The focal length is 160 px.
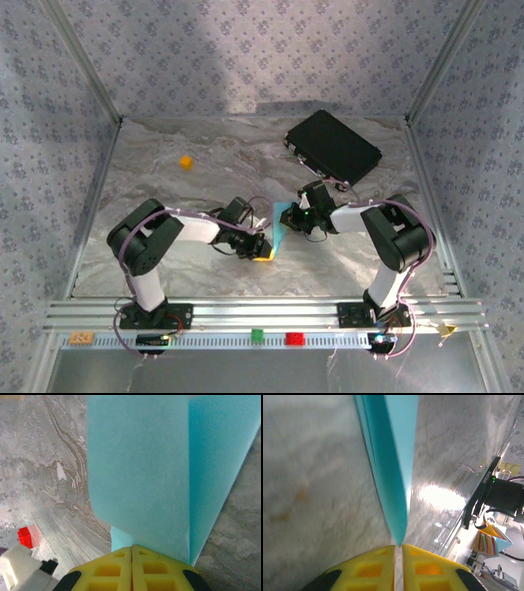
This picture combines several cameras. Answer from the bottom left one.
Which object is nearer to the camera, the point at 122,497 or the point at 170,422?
the point at 170,422

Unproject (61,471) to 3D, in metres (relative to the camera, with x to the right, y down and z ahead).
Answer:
(-0.066, -0.020, 0.150)

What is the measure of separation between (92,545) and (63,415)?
108 millimetres

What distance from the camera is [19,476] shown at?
0.329 meters

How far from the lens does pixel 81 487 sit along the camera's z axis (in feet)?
0.416

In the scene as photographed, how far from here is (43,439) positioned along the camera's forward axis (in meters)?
0.165

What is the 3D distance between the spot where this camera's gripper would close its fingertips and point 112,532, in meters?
0.022

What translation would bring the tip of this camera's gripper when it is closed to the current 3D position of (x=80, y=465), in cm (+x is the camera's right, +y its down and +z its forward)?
(-3.8, -5.6, 2.5)

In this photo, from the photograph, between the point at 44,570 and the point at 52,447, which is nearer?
the point at 44,570

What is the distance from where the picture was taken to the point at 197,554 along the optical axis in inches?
2.53

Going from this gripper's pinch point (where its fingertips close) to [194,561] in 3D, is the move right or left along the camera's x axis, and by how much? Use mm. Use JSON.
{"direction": "right", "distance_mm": 26}

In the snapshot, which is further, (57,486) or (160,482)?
(57,486)

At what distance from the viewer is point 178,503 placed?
6.3 cm

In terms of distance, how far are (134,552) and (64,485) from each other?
10.5 cm

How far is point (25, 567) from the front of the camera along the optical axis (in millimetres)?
117

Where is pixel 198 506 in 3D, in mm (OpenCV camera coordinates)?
(25, 5, 58)

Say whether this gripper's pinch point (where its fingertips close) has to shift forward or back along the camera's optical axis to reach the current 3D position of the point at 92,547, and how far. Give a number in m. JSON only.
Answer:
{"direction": "forward", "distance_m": 0.048}

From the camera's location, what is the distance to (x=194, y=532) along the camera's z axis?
0.203ft

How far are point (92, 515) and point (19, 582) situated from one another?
0.216 ft

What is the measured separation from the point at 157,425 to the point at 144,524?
0.153ft

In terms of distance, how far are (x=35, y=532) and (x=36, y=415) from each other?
10.70 inches

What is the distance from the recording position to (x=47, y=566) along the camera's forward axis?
12.8cm

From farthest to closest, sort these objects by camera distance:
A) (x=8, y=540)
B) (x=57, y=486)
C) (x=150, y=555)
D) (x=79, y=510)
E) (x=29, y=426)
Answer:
(x=8, y=540) → (x=29, y=426) → (x=57, y=486) → (x=79, y=510) → (x=150, y=555)

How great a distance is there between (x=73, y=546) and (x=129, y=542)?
112 mm

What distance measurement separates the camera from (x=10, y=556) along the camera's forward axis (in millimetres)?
120

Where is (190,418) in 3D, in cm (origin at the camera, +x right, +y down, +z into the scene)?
(2.0, -2.5, 5.3)

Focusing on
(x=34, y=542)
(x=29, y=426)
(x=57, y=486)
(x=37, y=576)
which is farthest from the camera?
(x=34, y=542)
